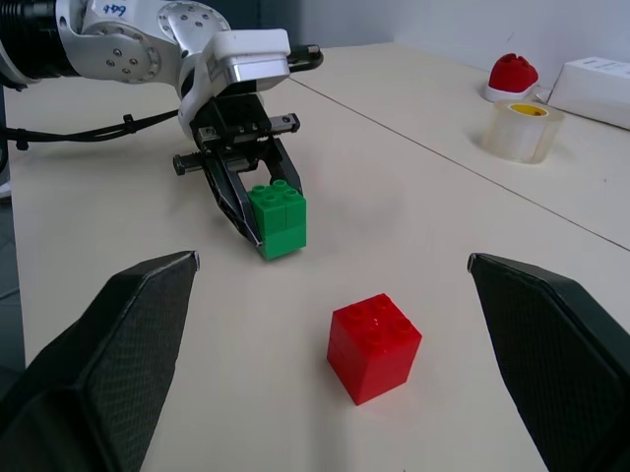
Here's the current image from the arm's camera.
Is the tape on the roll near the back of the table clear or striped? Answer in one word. Clear
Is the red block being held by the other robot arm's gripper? No, the red block is resting on the table.
At what distance from the camera does the green cube at 279,219 appear? 25.0 centimeters
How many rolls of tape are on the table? There is one roll of tape on the table.
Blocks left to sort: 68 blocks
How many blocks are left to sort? 68 blocks
